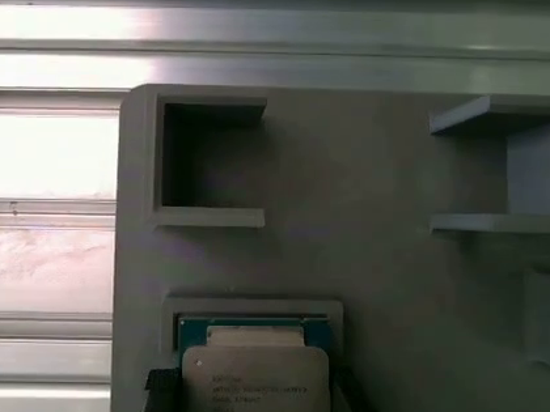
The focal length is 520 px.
the spot at pixel 528,271 depth from viewpoint	189 mm
the spot at pixel 126,408 depth	172 mm
depth reading for the spot at pixel 377,45	191 mm
the spot at pixel 350,49 distance from viewpoint	190 mm
camera depth of the spot at pixel 237,281	177 mm
the spot at pixel 238,364 z-depth	150 mm
distance from camera to the spot at pixel 419,254	185 mm
